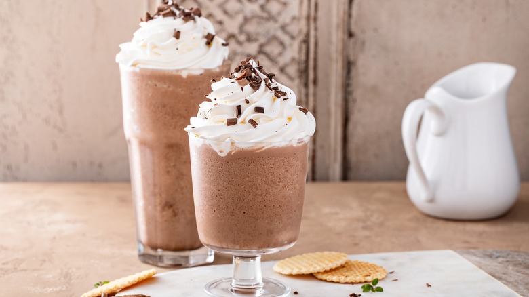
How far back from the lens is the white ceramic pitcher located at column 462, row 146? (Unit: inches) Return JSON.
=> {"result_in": 36.0}
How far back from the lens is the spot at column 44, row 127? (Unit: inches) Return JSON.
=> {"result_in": 41.8}
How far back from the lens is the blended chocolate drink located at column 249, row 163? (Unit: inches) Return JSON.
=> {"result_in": 27.8}
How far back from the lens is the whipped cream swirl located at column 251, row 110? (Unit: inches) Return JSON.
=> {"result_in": 28.0}
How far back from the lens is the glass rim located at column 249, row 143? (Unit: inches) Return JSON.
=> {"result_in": 27.6}
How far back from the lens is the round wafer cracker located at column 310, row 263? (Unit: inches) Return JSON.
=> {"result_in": 30.6}
